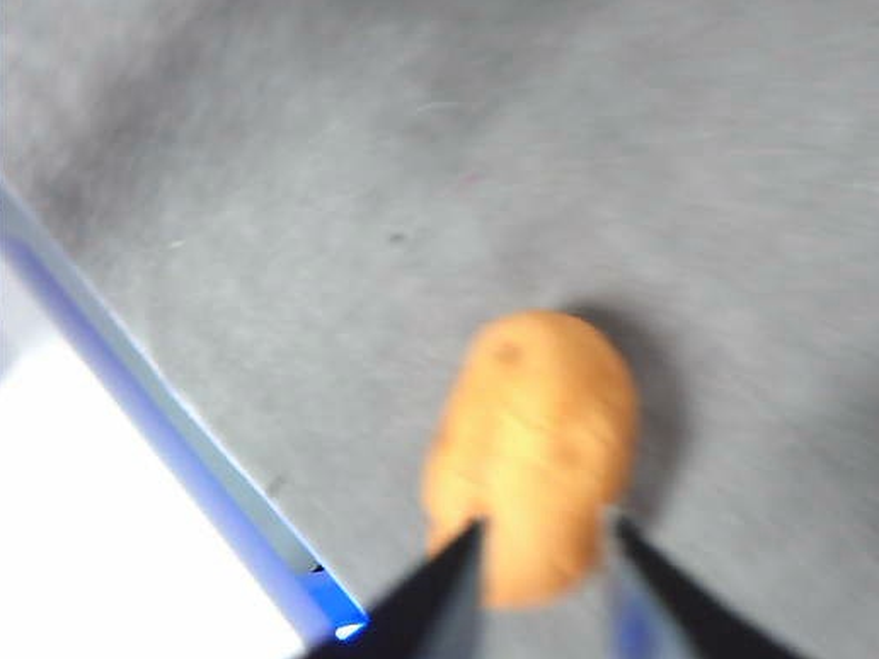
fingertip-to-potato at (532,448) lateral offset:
Left: 0.6 centimeters.
